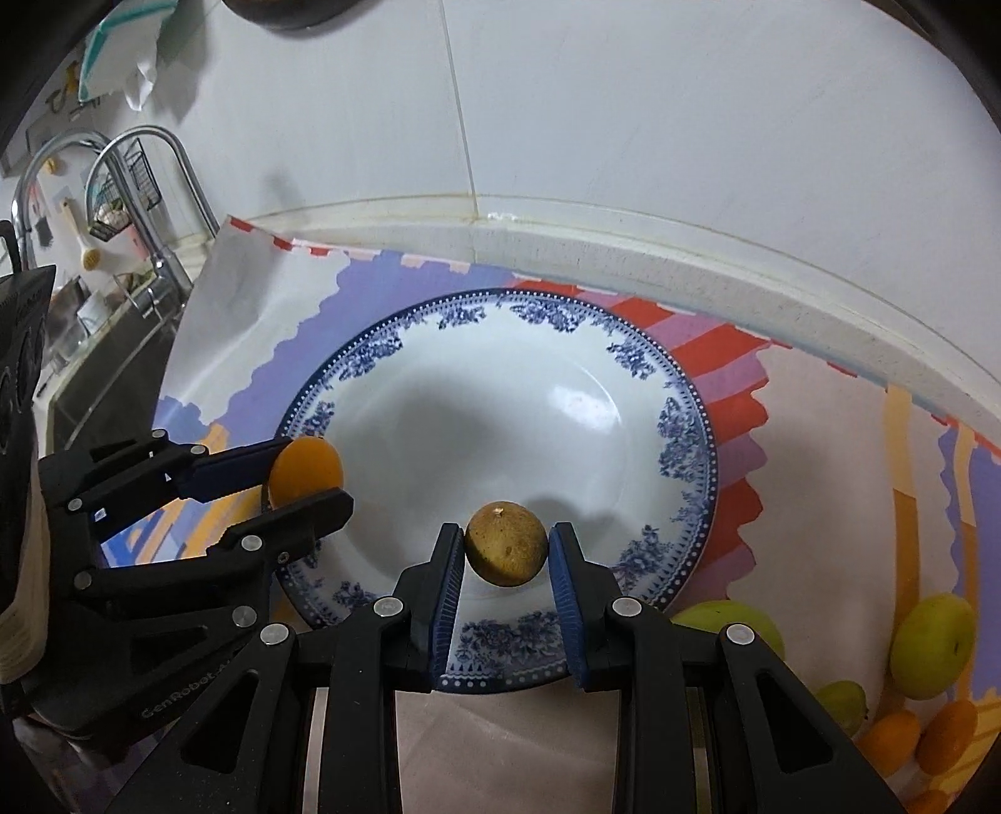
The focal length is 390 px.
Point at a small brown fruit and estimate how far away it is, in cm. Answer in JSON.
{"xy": [507, 543], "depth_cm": 11.3}
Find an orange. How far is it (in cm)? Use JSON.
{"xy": [304, 469], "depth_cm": 14.5}
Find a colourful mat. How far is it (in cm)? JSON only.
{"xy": [812, 438], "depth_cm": 16.0}
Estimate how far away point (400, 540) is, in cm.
15.6
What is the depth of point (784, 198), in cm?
14.0
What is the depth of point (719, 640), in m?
0.063
